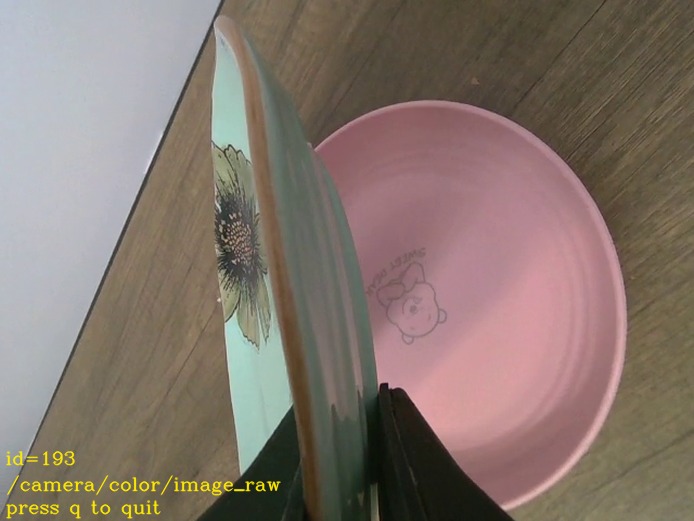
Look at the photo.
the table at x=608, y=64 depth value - 0.179 m.
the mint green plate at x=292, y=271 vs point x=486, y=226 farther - Point x=486, y=226.
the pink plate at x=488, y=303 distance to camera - 0.202 m.
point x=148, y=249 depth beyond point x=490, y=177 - 0.215 m.
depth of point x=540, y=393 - 0.185 m.
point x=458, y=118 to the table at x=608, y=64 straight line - 0.065 m.
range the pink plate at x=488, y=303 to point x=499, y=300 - 0.005 m.
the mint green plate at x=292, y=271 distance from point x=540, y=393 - 0.161 m.
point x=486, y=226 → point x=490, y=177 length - 0.023 m.
